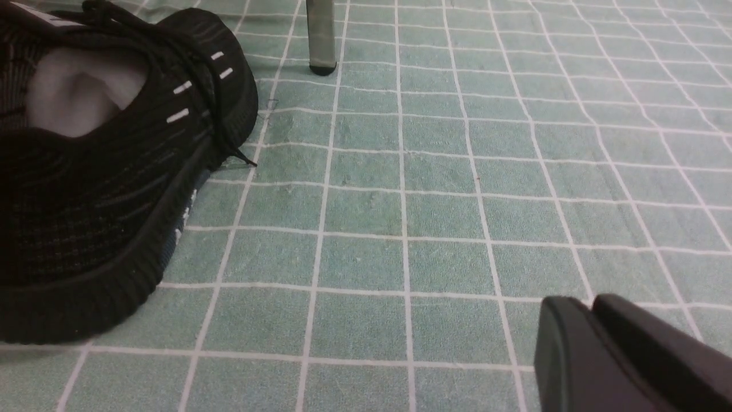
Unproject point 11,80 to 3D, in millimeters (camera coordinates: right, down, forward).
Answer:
(-181, -67, 257)

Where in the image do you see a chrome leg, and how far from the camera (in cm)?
[321,39], 41.5 cm

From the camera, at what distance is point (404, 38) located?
487 millimetres

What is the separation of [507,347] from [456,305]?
3.3 cm

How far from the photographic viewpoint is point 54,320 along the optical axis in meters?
0.228

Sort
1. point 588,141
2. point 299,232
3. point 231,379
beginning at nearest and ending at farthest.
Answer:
point 231,379 → point 299,232 → point 588,141

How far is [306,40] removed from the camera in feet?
1.547

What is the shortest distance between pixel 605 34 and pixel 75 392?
52.0cm

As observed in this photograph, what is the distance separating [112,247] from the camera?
0.235 meters

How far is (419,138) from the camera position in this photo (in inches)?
14.71

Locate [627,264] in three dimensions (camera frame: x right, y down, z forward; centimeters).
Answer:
(14.0, 2.8, 29.3)

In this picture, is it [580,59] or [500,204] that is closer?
[500,204]

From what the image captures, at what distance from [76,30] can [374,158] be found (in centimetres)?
18.4

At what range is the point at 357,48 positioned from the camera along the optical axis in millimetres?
468

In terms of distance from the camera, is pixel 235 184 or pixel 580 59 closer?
pixel 235 184

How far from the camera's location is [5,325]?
0.225 meters

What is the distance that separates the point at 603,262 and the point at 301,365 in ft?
0.579

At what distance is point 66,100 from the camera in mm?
271
